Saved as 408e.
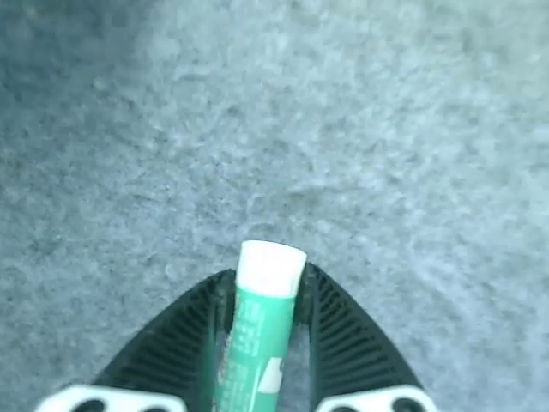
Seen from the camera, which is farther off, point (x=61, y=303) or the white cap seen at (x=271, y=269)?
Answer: Point (x=61, y=303)
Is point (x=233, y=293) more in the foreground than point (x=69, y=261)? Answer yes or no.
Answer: Yes
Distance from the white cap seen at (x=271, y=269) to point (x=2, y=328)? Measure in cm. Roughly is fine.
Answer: 11cm
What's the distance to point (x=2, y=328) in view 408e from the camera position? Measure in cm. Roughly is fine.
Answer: 15cm
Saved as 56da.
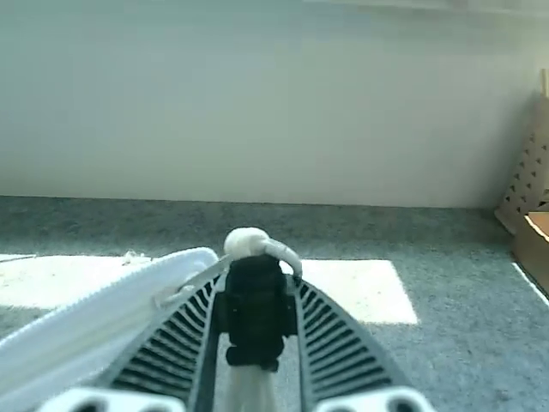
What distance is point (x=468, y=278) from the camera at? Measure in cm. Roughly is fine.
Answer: 40cm
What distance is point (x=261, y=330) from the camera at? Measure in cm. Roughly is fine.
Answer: 11cm
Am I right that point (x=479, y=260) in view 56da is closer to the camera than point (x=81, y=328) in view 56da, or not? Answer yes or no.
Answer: No
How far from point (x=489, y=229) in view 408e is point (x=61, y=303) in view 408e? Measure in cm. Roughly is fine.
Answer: 15cm
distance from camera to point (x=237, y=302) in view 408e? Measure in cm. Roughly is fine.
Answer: 12cm
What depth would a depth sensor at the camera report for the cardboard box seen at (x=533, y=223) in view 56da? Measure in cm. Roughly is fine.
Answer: 40cm
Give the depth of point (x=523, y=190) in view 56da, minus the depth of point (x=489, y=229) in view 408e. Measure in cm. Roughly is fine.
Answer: 33cm
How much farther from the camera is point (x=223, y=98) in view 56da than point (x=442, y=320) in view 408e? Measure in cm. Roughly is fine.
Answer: 30cm
